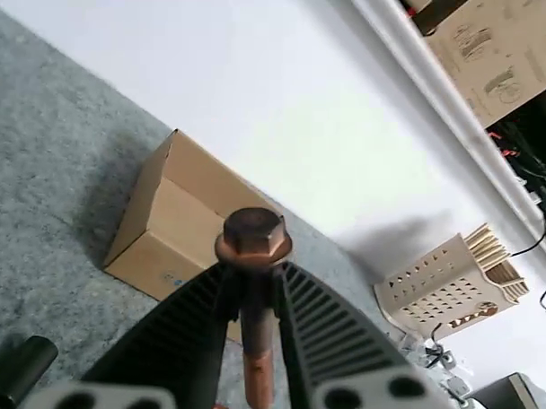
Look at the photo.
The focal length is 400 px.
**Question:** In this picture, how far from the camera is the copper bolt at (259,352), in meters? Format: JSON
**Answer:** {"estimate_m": 0.121}

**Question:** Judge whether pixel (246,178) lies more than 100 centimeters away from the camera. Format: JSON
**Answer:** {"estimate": false}

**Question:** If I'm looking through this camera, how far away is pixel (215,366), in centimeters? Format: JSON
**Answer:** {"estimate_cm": 9.3}

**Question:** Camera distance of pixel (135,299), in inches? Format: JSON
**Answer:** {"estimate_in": 11.4}

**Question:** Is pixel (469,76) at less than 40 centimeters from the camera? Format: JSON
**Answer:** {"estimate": false}

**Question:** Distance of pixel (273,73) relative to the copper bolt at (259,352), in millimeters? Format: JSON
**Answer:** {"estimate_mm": 385}

